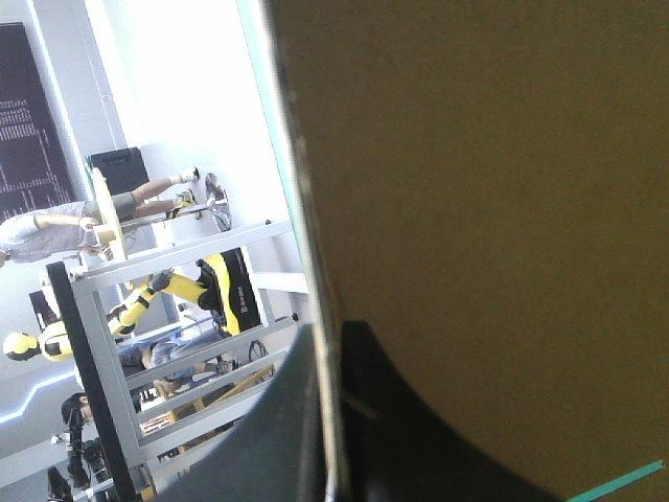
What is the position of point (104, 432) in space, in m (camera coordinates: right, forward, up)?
(-0.698, 1.611, -0.640)

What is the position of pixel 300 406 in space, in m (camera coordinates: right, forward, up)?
(-0.005, 0.082, -0.029)

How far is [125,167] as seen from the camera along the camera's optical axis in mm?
5246

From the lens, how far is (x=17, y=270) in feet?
12.967

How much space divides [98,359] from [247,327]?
1953mm

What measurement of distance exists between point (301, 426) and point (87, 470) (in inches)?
114.26

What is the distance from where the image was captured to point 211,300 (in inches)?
149.00

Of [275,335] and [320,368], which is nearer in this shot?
[320,368]

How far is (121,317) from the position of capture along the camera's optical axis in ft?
11.514

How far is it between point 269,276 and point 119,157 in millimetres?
2923

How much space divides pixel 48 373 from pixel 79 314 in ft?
10.874

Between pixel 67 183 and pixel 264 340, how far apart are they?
9.753ft

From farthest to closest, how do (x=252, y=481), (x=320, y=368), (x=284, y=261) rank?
(x=284, y=261) → (x=320, y=368) → (x=252, y=481)

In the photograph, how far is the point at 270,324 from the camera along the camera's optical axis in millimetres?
3420

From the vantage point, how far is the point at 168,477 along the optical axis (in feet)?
6.000

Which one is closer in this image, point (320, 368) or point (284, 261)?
point (320, 368)

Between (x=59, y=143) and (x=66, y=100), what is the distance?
0.422 metres

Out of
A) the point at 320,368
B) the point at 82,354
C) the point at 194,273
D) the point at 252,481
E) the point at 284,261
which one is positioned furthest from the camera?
the point at 194,273

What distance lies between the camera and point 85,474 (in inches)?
97.34

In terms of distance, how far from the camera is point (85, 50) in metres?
5.106

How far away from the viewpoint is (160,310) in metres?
4.405

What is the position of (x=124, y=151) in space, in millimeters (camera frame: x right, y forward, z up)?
(-2072, 5249, 748)

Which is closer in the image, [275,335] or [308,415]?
[308,415]
